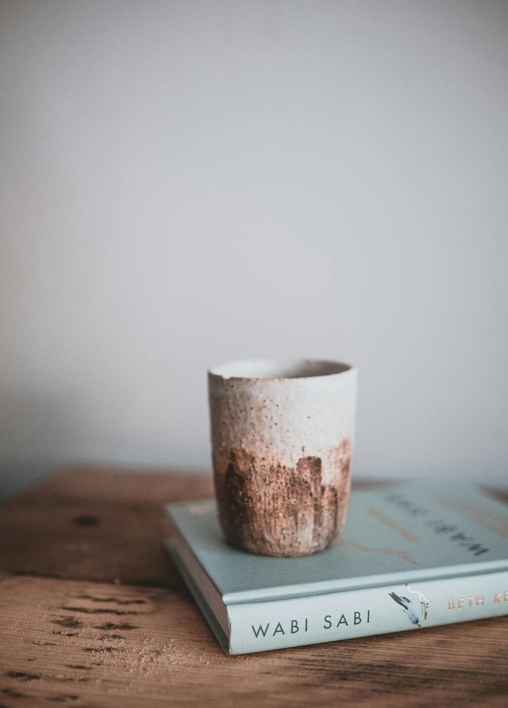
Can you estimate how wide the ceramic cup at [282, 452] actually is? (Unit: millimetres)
72 millimetres
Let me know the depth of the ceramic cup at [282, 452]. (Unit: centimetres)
40.5 centimetres
